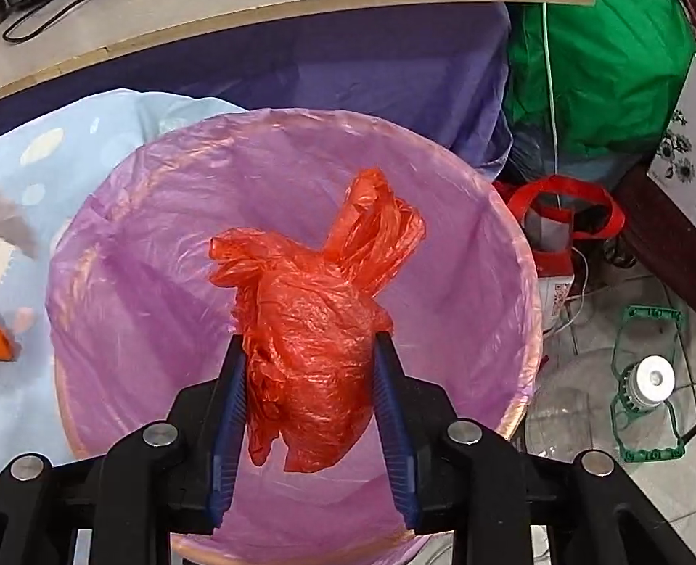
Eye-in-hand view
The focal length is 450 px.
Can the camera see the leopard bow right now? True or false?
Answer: false
From the camera's point of view, how much farther is the pale blue spotted blanket at (72,157) than the point at (226,455), in millimetres? Roughly is fine. Digits only.
Answer: 242
Need depth of the point at (369,376) from the camera. Measure in millimetres. Roughly is fine. Digits only.
Answer: 116
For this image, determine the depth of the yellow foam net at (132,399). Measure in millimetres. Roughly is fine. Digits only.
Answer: yellow foam net not visible
How far back from the lens is the point at (307,562), in millimetres? Roughly is fine. Digits only.
Answer: 142
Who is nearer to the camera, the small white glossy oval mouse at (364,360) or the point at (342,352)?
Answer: not found
Figure out whether the point at (363,559) or the purple plastic liner at (130,273) is nearer the camera.
Answer: point at (363,559)
